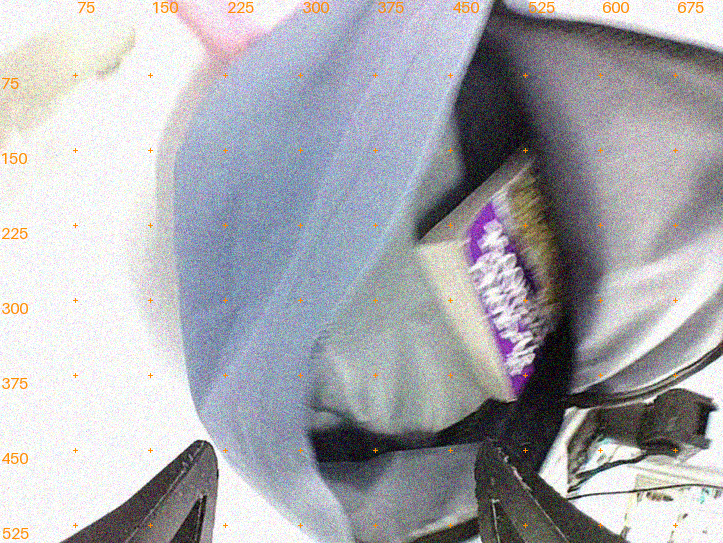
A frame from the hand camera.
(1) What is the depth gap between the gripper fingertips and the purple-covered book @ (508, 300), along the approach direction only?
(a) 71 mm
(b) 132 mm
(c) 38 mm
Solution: b
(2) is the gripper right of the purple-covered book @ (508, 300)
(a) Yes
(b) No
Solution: b
